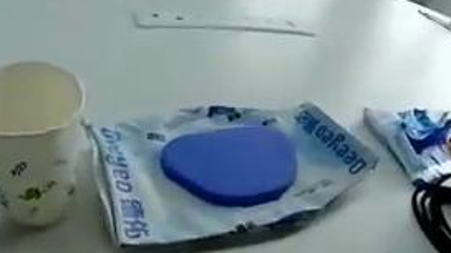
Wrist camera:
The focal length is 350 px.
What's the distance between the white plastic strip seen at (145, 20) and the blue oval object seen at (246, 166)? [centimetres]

29 cm

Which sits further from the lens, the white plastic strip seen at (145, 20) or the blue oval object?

the white plastic strip

